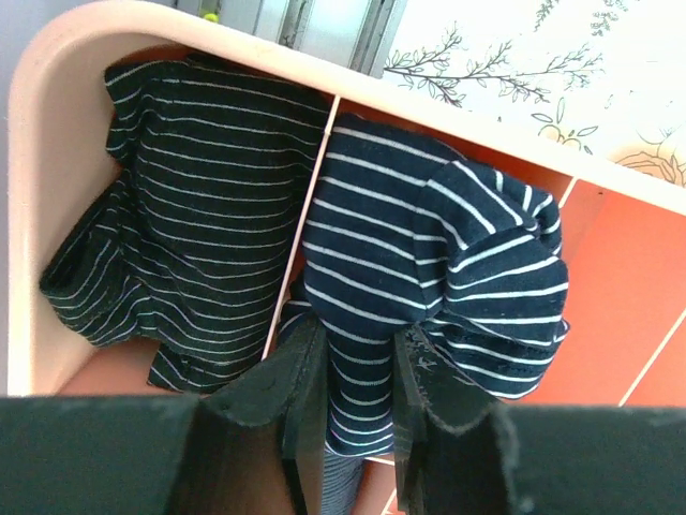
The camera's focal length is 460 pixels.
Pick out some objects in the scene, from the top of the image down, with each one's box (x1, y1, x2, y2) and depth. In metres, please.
- black striped cloth: [40, 55, 328, 393]; 0.129 m
- black striped cloth: [280, 115, 568, 456]; 0.119 m
- black striped cloth: [320, 453, 364, 515]; 0.167 m

